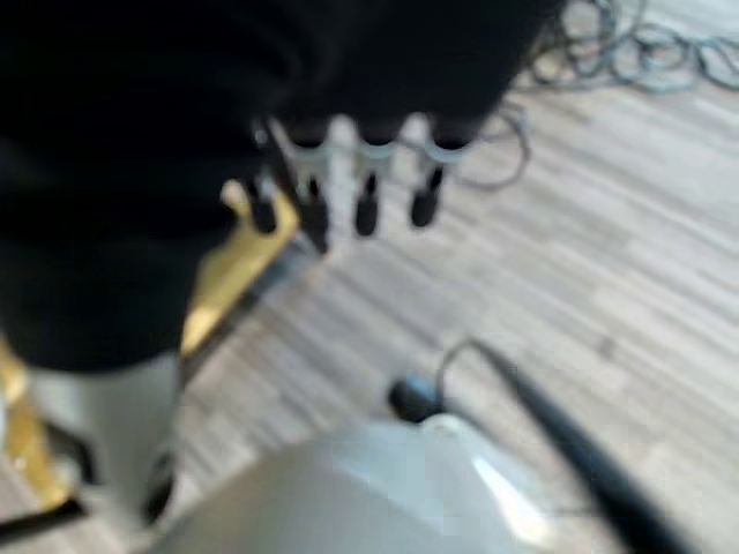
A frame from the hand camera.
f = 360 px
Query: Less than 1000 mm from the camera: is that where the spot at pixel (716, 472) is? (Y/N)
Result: Y
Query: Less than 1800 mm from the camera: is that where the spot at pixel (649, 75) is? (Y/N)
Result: Y
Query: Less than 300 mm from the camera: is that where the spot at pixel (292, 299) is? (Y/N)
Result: N
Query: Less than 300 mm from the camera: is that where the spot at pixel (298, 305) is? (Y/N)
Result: N
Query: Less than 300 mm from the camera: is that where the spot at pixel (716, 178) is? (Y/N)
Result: N
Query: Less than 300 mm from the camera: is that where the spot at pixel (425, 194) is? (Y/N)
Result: Y
